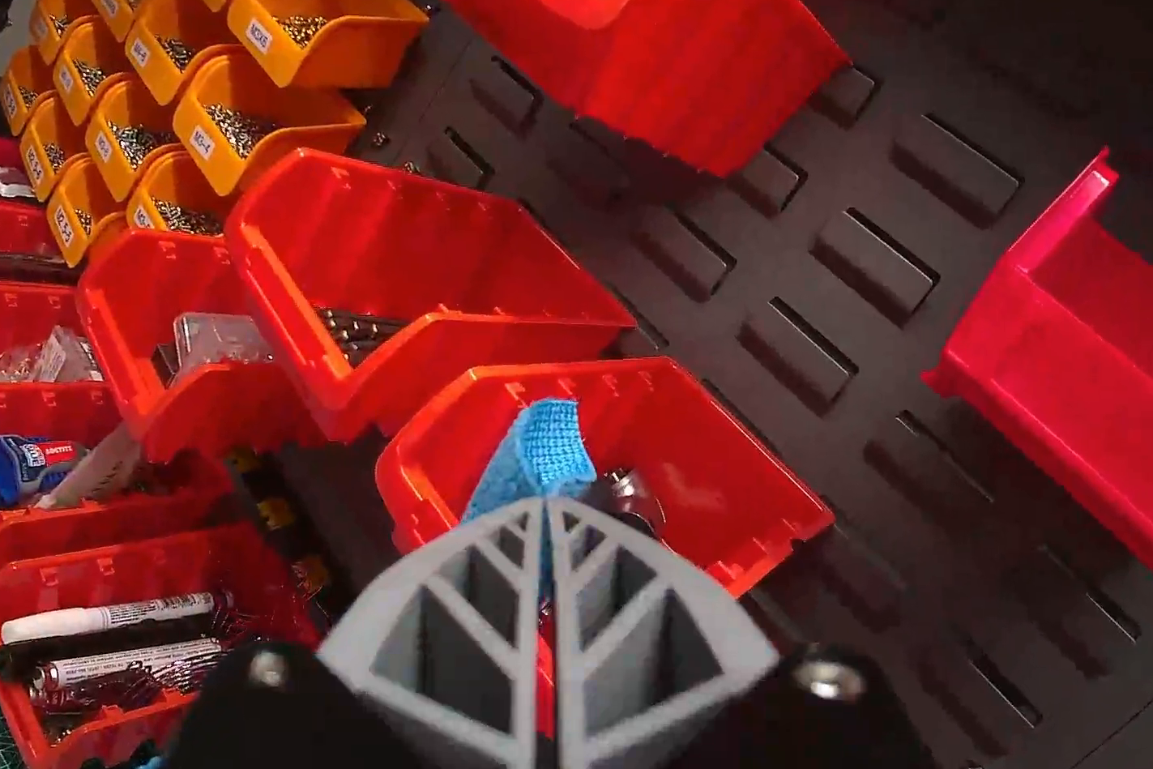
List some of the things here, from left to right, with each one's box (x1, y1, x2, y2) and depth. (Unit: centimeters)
- yellow plastic bin: [19, 91, 87, 201], 64.3 cm
- yellow plastic bin: [53, 18, 130, 130], 62.4 cm
- red plastic bin: [76, 230, 324, 461], 39.8 cm
- yellow plastic bin: [85, 76, 177, 204], 57.2 cm
- yellow plastic bin: [127, 146, 234, 235], 52.3 cm
- yellow plastic bin: [175, 53, 365, 196], 50.4 cm
- red plastic bin: [225, 149, 631, 441], 42.2 cm
- red plastic bin: [376, 357, 833, 597], 34.6 cm

